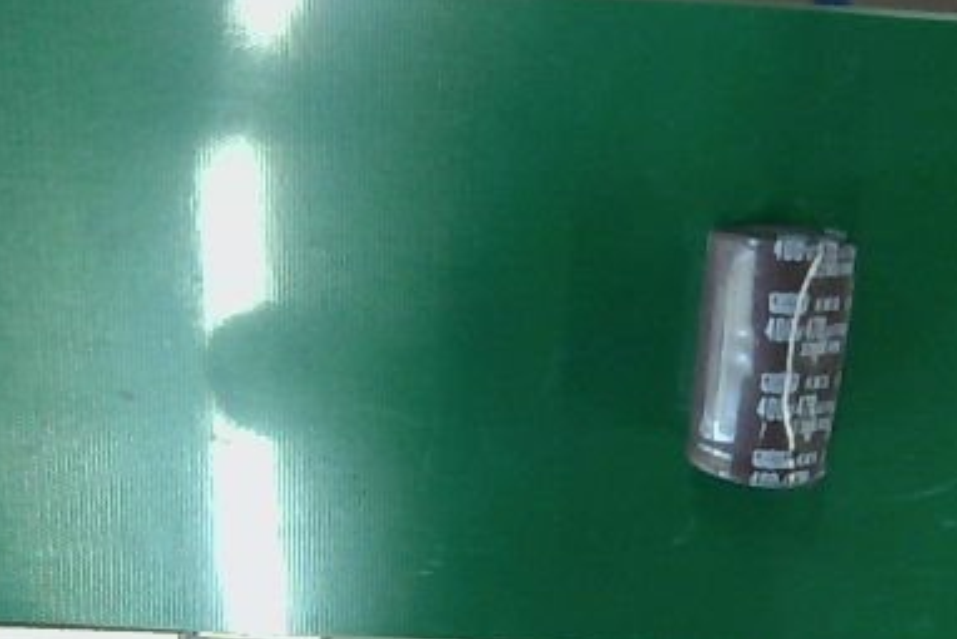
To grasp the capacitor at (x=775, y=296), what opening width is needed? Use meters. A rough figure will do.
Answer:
0.03 m
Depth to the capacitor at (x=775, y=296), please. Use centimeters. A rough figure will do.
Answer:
24 cm
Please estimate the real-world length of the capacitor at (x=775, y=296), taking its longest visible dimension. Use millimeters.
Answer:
56 mm
